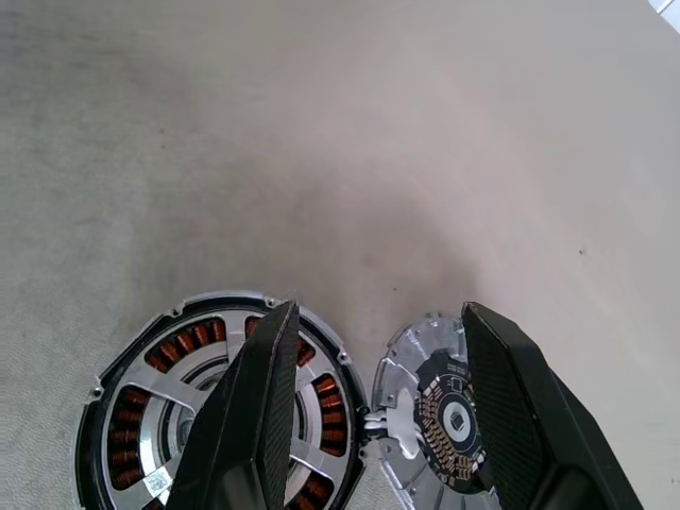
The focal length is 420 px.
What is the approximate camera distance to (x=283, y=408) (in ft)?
0.253

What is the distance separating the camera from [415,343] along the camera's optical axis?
16.0cm

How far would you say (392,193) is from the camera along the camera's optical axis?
23.5 cm

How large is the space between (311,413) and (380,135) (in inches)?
6.98

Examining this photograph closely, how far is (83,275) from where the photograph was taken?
6.48 inches

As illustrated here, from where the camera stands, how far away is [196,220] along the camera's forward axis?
192 mm

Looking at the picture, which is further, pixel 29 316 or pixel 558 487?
pixel 29 316

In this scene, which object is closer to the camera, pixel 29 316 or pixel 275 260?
pixel 29 316

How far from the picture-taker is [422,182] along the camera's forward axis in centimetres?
24.7

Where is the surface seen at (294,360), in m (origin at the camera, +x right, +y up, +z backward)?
(-0.009, -0.025, -0.096)

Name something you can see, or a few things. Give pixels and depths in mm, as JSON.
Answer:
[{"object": "motor housing", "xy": [183, 392], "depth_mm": 121}, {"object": "lid", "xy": [435, 415], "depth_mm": 155}]

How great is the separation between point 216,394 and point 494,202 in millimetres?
228

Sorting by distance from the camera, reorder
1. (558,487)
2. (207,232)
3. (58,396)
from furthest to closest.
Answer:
(207,232), (58,396), (558,487)

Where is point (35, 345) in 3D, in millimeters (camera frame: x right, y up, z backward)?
(-107, -33, -147)

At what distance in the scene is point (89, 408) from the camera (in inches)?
4.49

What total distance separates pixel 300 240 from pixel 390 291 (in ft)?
0.165

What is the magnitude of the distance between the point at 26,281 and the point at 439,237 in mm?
190

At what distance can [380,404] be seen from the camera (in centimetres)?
13.7
